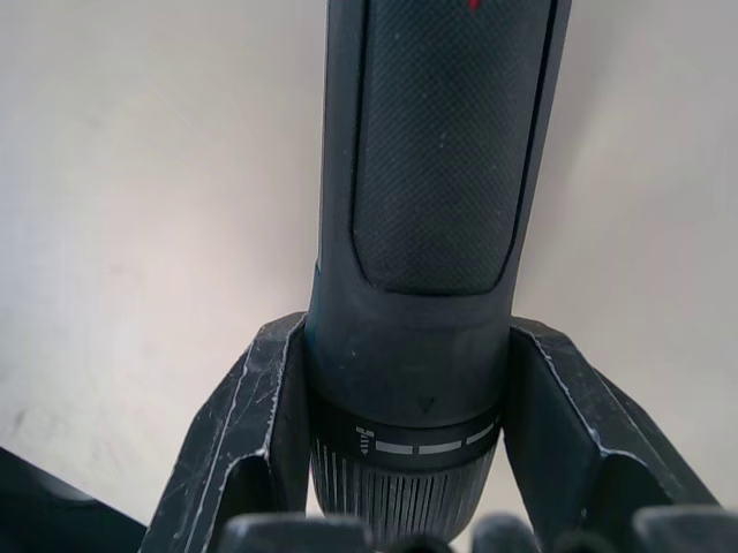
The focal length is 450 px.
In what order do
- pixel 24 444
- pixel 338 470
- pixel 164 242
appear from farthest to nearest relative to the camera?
pixel 24 444 > pixel 164 242 > pixel 338 470

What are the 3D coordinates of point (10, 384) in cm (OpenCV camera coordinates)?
(-11.2, 3.4, 13.8)

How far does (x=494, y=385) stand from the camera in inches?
3.05

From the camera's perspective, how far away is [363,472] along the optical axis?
0.260ft

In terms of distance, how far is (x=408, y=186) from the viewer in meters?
0.062

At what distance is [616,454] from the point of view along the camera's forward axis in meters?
0.058

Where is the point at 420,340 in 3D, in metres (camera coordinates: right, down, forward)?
(0.007, 0.010, 0.069)

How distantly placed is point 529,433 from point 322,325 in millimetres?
40

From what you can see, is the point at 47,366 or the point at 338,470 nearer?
the point at 338,470

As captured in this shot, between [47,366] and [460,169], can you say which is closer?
[460,169]

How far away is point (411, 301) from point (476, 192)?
0.018 meters

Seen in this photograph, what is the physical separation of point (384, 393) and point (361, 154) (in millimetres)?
37

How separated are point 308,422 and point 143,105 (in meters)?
0.076

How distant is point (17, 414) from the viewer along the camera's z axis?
0.142m

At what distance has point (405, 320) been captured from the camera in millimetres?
68

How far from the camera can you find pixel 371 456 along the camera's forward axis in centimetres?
7.7

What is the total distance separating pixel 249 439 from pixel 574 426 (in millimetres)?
44

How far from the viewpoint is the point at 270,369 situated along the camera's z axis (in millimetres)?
71

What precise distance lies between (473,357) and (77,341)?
0.113 metres

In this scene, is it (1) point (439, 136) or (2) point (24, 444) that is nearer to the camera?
(1) point (439, 136)

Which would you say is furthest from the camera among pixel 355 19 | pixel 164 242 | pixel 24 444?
pixel 24 444

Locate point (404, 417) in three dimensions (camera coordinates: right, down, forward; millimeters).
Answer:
(5, 23, 73)

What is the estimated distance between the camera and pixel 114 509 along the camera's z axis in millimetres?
147
